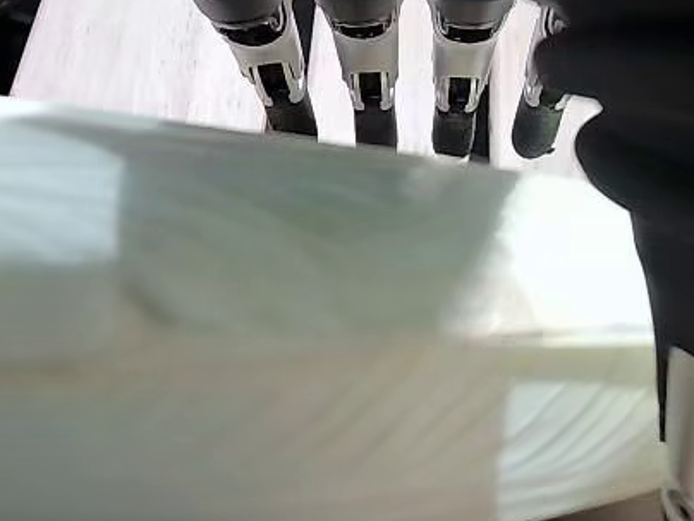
Q1. What depth would a depth sensor at the camera report for the point at <394, 190>?
A1. about 98 mm

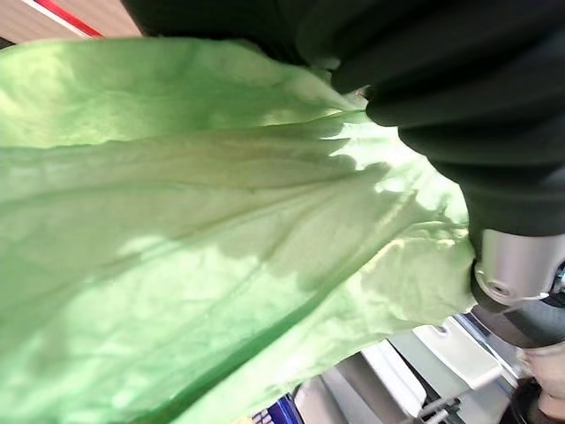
Q2. What depth would a depth sensor at the camera report for the point at <128, 143>?
A2. about 80 mm

